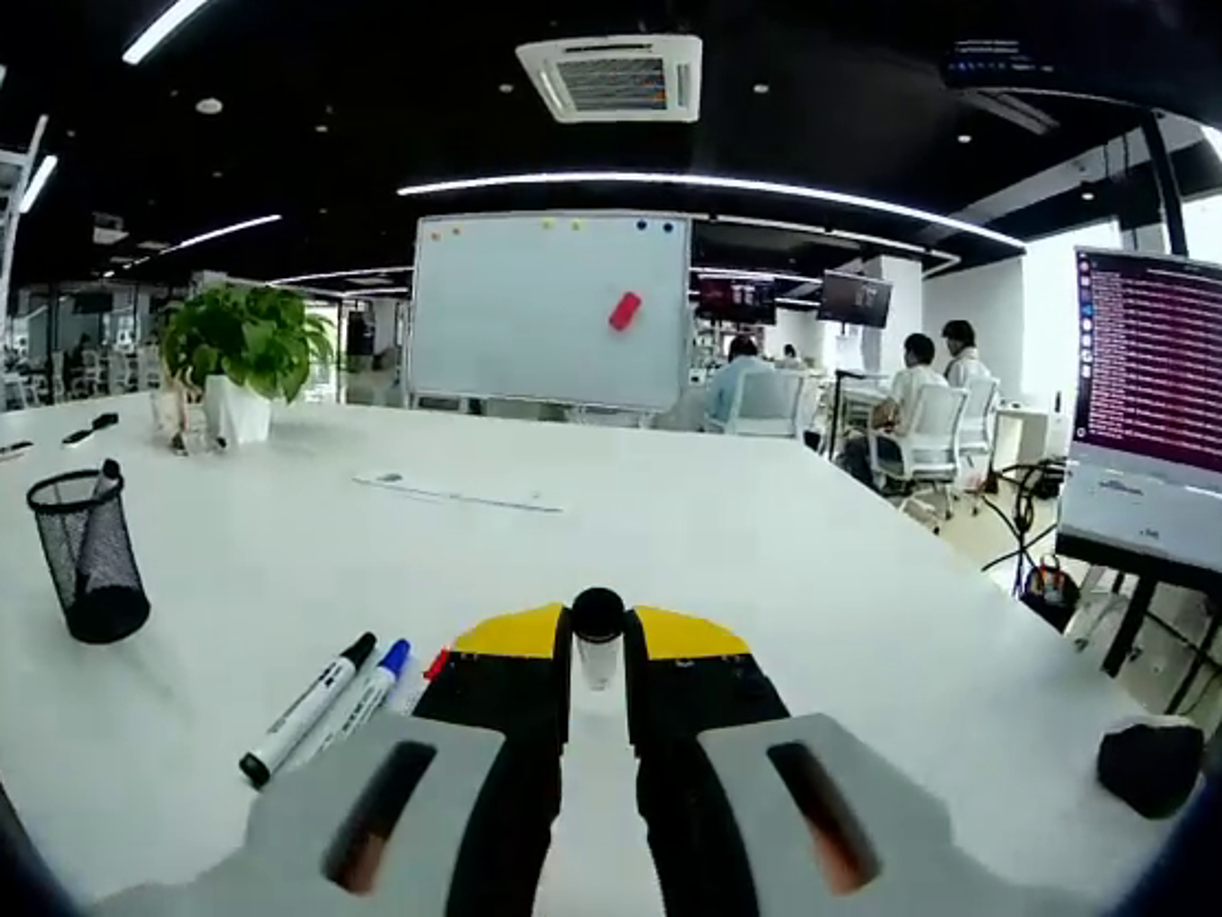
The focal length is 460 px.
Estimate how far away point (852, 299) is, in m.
2.939
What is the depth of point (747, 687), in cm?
6.8
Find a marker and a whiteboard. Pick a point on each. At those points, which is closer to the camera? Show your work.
Marker: at (290, 729), depth ~ 14.1 cm
Whiteboard: at (518, 290), depth ~ 140.2 cm
Comparison: 14.1 < 140.2
Closer to the camera: marker
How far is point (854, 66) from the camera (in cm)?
186.0
